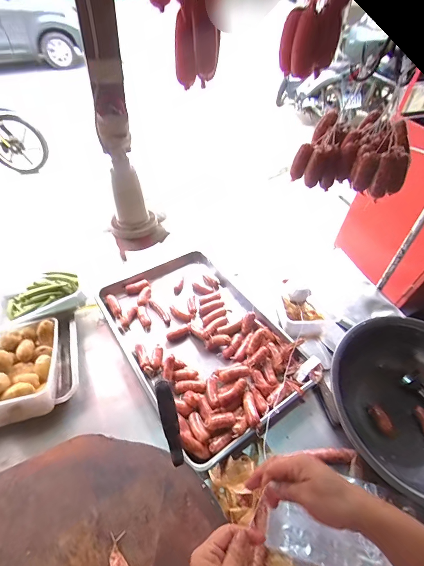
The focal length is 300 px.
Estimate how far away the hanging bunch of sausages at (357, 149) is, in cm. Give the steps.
Endpoints: (292, 163), (410, 162)
Actual size ≈ 23.0 cm
Apparent size = √((410 - 292)² + (163 - 162)²) = 118 px
Depth = focal length · actual size / apparent size = 300 · 23.0 / 118 = 58.5 cm
